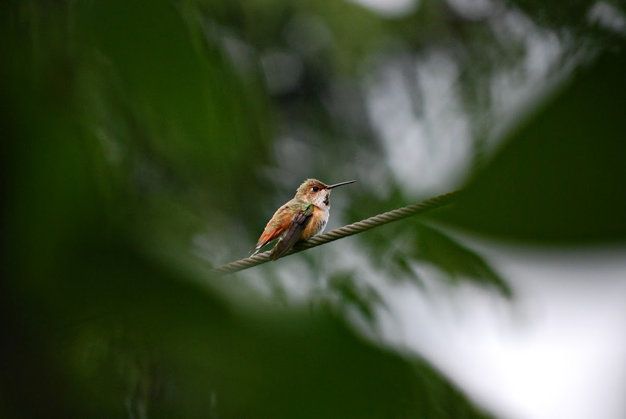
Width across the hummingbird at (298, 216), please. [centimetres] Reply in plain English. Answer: A gripper closing on the hummingbird at (298, 216) needs an opening of about 2.7cm.
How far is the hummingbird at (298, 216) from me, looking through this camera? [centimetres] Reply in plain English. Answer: The camera is separated from the hummingbird at (298, 216) by 57.9cm.
